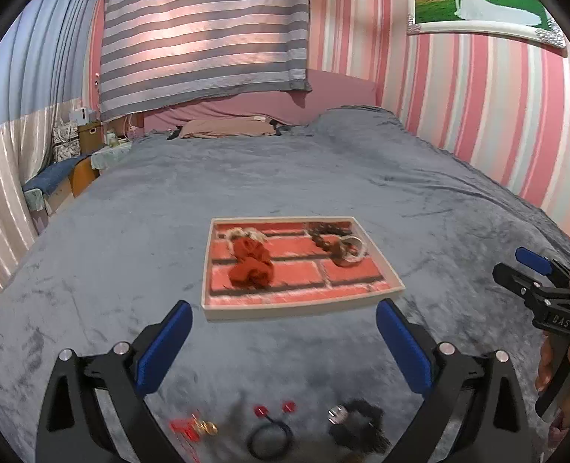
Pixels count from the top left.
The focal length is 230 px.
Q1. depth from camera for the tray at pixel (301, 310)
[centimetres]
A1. about 32.4 centimetres

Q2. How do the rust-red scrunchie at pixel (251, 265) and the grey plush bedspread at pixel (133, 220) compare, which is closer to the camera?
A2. the rust-red scrunchie

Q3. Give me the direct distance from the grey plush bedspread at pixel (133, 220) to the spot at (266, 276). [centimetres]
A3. about 41.2 centimetres

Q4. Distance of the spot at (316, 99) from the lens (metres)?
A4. about 1.664 metres

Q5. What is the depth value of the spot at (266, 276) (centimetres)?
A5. about 36.2 centimetres

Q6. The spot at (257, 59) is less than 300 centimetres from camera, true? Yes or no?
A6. yes

